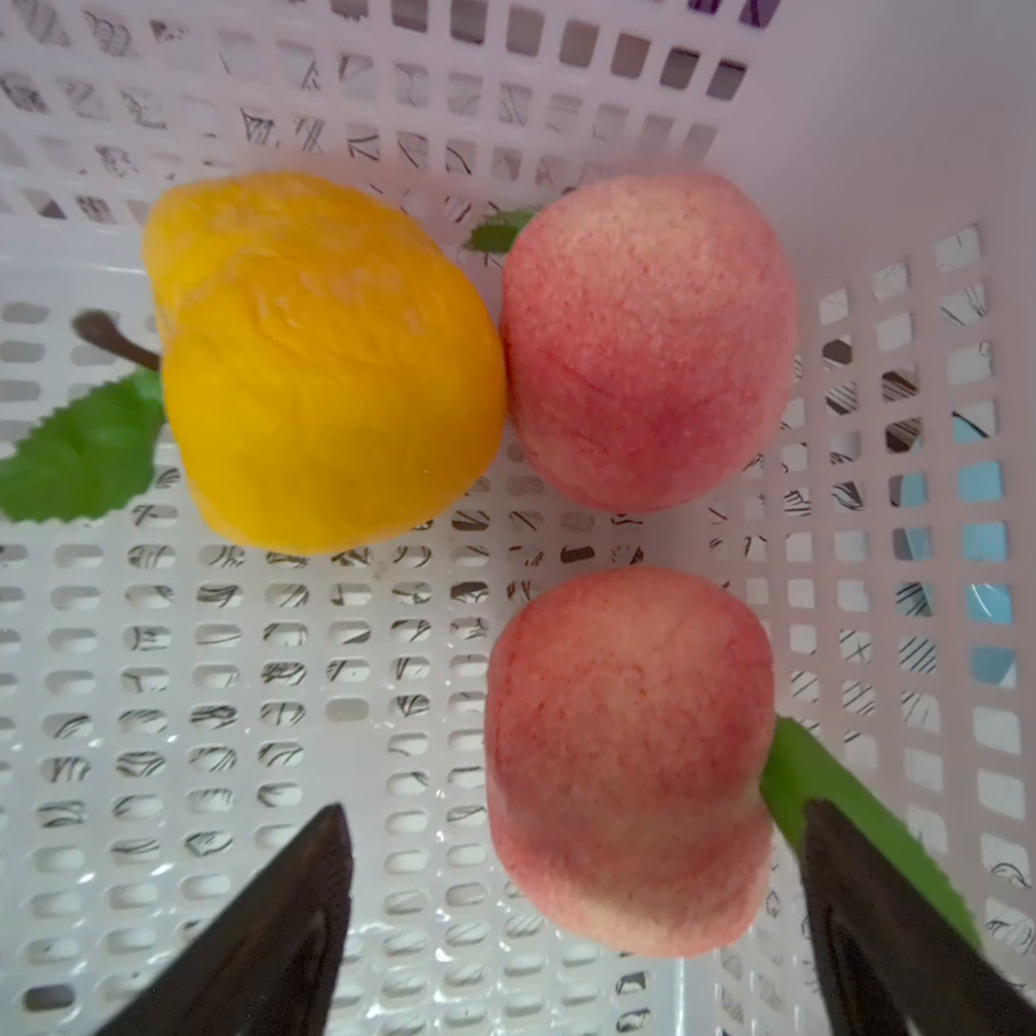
How much distance separates the camera from the pink peach at (626,761)? 4.1 inches
Determine whether the pink peach at (626,761) is narrower than 2.9 inches. yes
